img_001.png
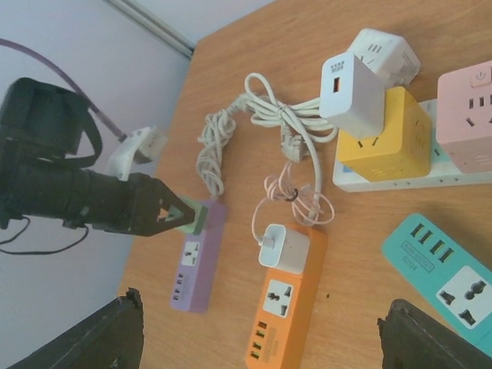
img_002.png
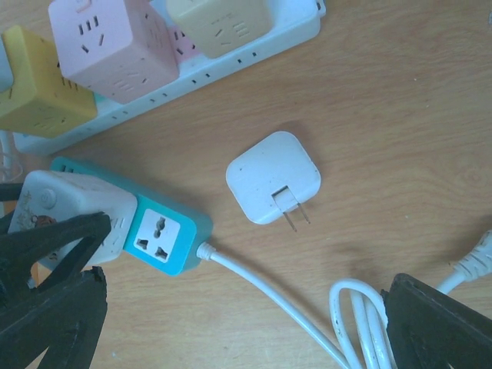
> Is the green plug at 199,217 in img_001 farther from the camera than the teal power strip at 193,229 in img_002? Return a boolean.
True
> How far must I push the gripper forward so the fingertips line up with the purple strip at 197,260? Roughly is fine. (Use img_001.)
About 13 inches.
